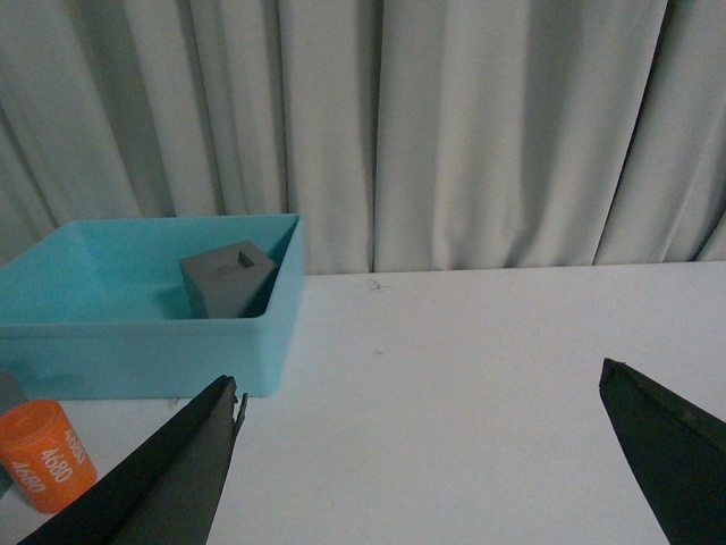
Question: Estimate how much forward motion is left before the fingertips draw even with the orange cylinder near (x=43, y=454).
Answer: 142 millimeters

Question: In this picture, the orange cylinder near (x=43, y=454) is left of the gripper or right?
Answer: left

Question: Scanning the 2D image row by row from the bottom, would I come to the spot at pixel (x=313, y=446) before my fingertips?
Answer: yes

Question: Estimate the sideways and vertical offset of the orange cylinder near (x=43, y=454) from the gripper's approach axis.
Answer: 243 millimeters left / 206 millimeters down

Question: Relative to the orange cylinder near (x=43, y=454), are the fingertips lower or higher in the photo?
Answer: higher

